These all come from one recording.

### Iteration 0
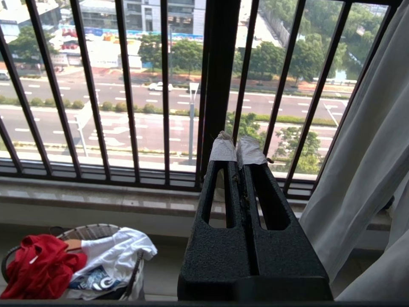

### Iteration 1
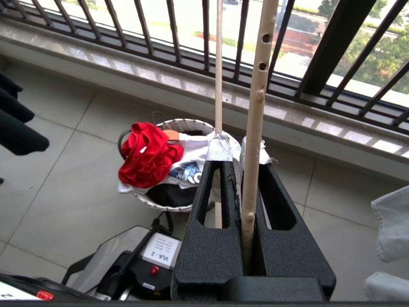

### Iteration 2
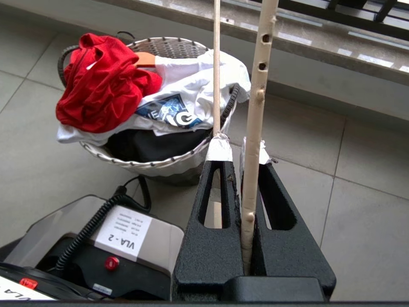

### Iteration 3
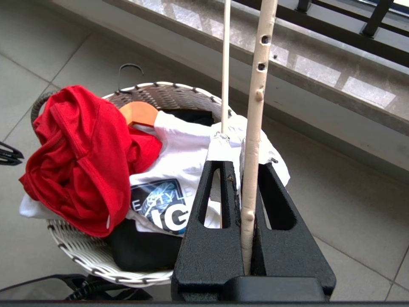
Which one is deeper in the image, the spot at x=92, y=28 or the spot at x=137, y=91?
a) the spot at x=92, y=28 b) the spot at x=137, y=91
a)
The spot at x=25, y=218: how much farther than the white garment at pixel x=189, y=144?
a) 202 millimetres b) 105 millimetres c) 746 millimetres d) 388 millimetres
d)
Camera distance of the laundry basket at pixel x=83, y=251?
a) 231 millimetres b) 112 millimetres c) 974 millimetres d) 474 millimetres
d)
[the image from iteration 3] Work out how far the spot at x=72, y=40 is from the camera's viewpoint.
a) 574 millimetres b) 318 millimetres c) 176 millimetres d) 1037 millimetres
d)
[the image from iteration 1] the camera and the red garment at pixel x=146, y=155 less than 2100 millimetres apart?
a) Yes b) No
a)
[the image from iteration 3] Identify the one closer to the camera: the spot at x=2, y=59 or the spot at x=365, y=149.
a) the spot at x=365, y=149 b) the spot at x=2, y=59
a)
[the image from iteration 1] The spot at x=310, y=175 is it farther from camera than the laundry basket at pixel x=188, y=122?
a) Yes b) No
a)
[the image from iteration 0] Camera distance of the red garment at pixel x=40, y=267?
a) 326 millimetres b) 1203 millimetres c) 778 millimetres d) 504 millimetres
c)
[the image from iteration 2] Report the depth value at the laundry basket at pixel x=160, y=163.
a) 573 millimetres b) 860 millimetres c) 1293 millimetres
a)
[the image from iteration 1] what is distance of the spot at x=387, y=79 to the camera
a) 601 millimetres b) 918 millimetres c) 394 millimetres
b)
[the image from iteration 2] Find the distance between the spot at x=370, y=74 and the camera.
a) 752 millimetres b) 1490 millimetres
a)
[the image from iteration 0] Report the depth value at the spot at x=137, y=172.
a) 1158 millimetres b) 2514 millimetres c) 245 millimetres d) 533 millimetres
a)
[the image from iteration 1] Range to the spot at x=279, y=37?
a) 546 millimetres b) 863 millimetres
b)
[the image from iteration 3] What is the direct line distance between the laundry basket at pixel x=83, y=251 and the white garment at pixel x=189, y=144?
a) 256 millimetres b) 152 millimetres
a)
